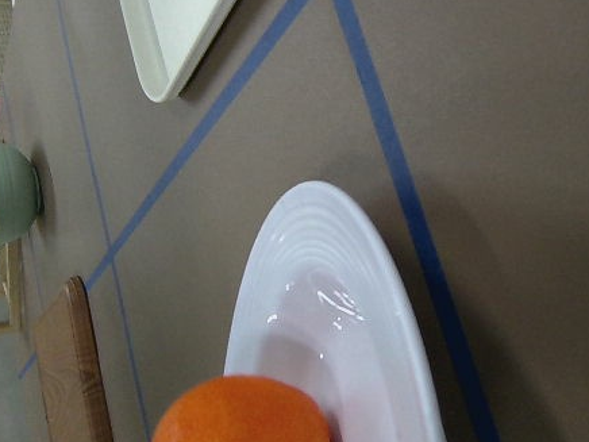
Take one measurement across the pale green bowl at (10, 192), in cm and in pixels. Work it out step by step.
Actual size ≈ 11.9 cm
Edges: (2, 143), (15, 238)
Size in pixels = √((15 − 2)² + (238 − 143)²) = 96 px
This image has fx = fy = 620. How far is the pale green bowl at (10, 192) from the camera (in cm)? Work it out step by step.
Depth = focal length × actual size / size in pixels = 620 × 11.9 / 96 = 76.9 cm
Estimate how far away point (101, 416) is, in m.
0.62
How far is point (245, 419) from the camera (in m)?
0.21
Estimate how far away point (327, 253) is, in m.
0.23
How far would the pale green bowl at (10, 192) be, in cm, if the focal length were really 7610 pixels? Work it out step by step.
Depth = focal length × actual size / size in pixels = 7610 × 11.9 / 96 = 943.3 cm
